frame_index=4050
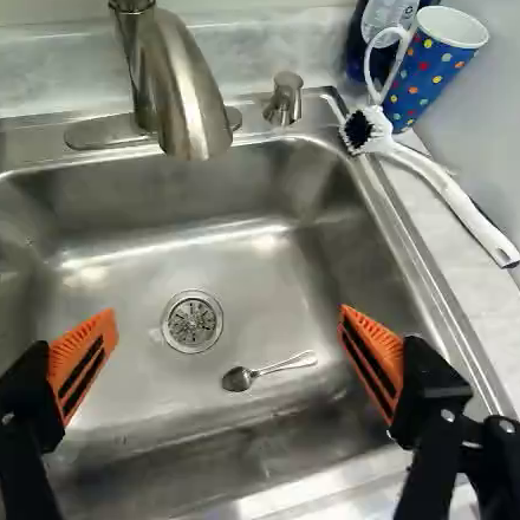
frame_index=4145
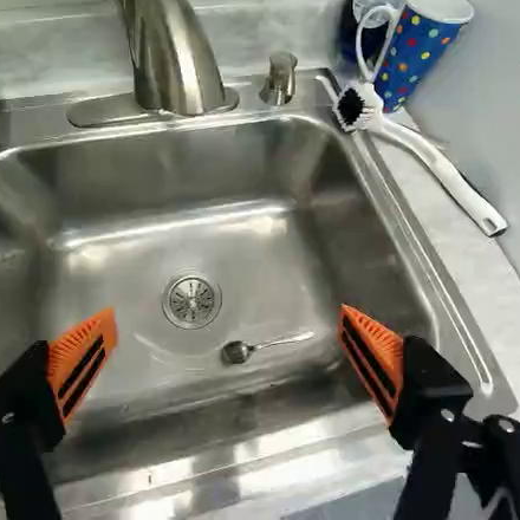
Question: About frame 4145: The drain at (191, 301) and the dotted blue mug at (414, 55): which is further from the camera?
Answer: The drain is further away.

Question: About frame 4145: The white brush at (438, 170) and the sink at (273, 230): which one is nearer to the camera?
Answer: The closer one is the white brush.

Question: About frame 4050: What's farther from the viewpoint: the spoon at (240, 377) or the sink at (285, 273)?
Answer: The sink, it's more distant.

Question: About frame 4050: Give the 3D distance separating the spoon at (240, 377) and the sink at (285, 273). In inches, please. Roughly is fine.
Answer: Around 8 in, point to point.

